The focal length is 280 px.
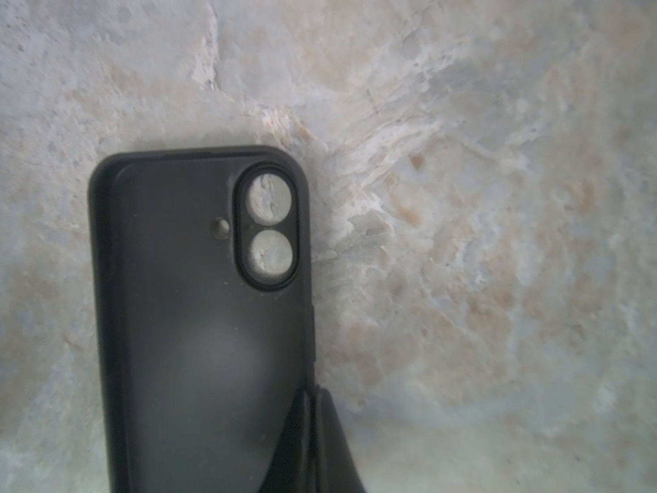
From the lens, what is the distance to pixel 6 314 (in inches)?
3.93

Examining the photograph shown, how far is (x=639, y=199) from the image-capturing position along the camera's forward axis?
9.6 centimetres

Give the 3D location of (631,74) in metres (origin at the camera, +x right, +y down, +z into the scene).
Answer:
(0.095, -0.051, 0.094)

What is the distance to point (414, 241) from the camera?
97 millimetres

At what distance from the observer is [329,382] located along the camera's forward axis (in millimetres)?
101

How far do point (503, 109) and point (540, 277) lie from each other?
54mm

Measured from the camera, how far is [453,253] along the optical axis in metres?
0.098

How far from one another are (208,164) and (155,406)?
0.289ft

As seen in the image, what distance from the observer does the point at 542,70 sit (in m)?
0.094

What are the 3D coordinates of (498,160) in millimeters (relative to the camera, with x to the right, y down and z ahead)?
(56, -27, 96)

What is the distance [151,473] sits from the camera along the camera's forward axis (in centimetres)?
10.4

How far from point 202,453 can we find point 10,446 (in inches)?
3.18

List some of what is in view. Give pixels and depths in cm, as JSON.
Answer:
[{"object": "black case", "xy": [195, 342], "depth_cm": 10.0}]

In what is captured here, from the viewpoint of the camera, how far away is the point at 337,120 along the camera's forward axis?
0.312 feet

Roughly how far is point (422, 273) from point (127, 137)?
0.115 metres
